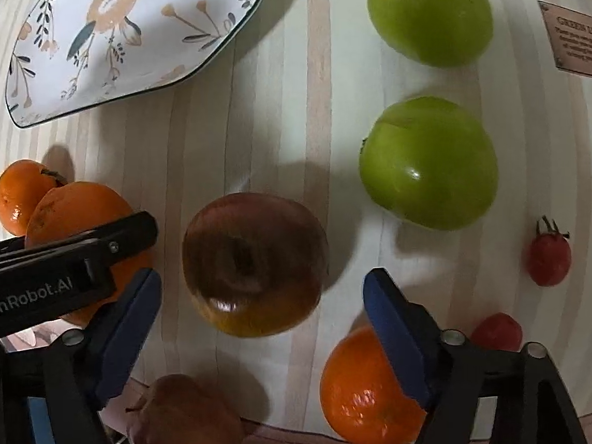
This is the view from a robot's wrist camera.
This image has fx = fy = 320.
Find the distance between the striped bench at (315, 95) and the camera. Use centimetres. 15.6
What's the actual width across the red apple? Use centimetres. 5.6
Straight-line distance, the red apple at (255, 263) to the striped bench? Use centimetres. 9.2
Estimate depth: the red apple. Use centimetres. 10.8
